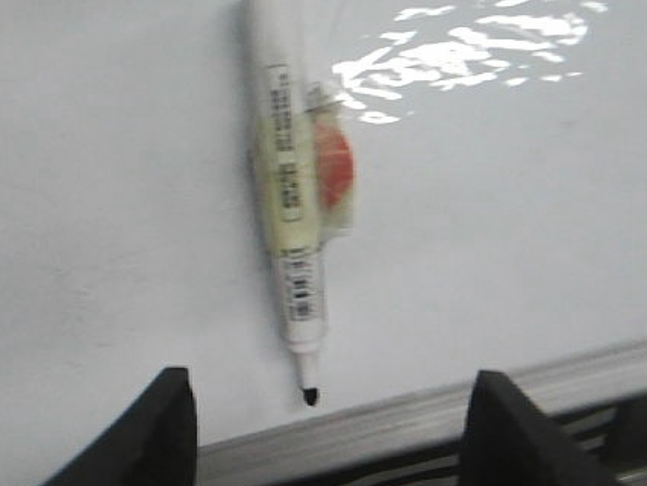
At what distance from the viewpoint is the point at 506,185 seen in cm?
23.6

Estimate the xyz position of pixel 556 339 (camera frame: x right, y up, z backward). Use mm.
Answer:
(79, -33, -254)

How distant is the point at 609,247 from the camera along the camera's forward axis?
245 millimetres

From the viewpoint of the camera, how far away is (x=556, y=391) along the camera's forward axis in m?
0.257

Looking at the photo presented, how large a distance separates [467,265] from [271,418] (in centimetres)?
8.3

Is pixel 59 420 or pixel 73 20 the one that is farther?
pixel 59 420

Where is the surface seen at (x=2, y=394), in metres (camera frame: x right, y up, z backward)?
(-0.102, -0.048, -0.243)

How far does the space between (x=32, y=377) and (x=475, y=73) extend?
0.168m

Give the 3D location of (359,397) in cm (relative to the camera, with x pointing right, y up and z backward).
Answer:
(1.2, -5.2, -25.5)

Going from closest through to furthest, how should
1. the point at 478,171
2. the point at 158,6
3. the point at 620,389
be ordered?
the point at 158,6, the point at 478,171, the point at 620,389

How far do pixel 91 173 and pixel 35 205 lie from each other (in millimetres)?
19

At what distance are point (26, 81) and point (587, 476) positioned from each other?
18.7 cm

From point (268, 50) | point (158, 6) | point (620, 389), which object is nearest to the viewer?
point (268, 50)

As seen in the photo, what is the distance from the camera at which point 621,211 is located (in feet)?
0.791

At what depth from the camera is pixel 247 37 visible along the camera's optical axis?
19.2 cm

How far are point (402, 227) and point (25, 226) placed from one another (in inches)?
4.54

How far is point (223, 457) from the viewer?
0.256m

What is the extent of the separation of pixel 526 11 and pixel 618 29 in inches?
1.14

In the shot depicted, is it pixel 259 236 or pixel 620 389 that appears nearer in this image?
pixel 259 236

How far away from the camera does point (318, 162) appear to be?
0.206m

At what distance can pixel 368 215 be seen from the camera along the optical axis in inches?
9.26

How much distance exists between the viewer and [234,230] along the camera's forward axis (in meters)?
0.233

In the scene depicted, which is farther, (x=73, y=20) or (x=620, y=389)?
(x=620, y=389)
